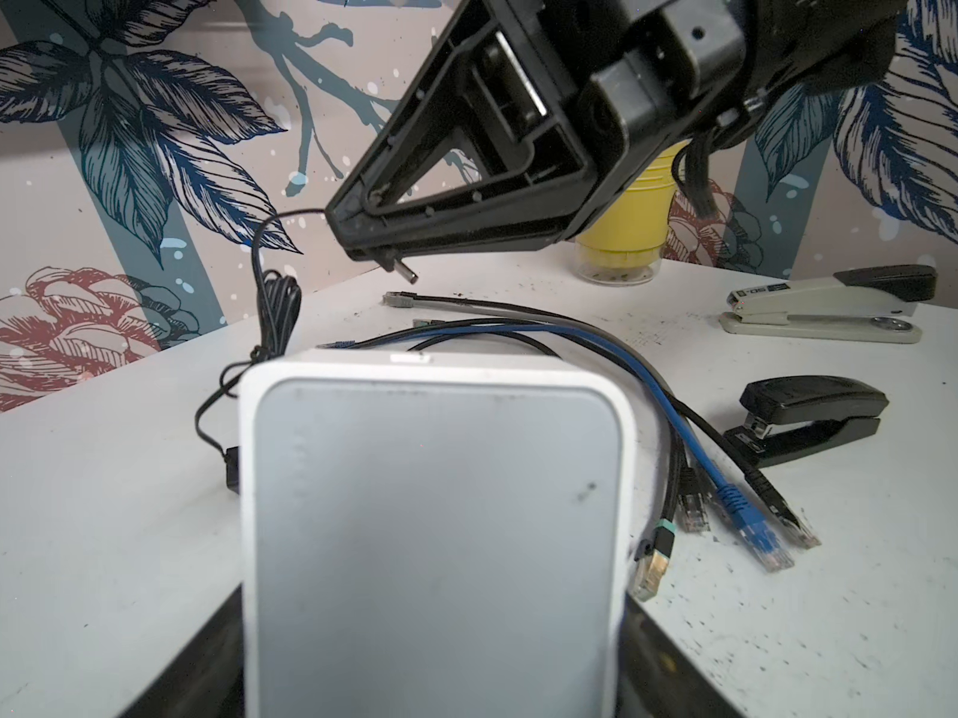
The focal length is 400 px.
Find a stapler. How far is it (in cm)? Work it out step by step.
Pixel: (829, 410)
Edge pixels: (793, 376), (815, 452)
Size in pixels = √((815 - 793)² + (452 - 376)²) = 79 px
Real size ≈ 5.1 cm
Depth = focal length × real size / size in pixels = 400 × 5.1 / 79 = 25.8 cm
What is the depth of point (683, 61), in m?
0.092
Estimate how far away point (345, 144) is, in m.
0.639
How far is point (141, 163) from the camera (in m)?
0.479
